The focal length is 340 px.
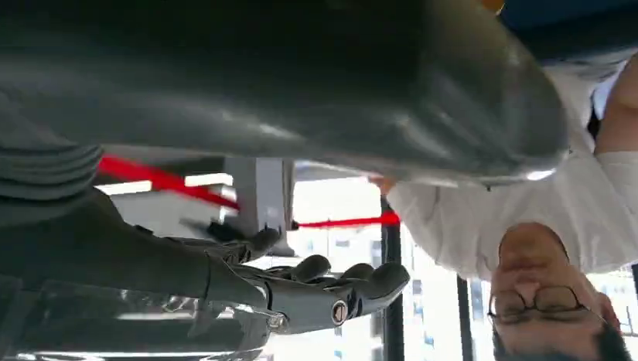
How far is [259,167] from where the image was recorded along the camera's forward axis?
49.58 inches

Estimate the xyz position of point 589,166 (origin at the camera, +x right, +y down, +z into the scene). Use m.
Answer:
(0.541, -0.028, 0.667)

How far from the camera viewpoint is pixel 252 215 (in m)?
1.227

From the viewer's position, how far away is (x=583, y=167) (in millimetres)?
670

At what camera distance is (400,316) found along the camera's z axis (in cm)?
324.5

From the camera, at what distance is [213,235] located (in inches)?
48.04

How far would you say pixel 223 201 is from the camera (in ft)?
3.979

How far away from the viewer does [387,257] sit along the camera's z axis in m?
3.261

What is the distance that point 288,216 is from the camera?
155.7 centimetres

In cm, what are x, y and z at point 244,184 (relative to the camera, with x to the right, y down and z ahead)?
(-27.8, 1.5, 124.9)

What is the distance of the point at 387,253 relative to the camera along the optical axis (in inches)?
128.36
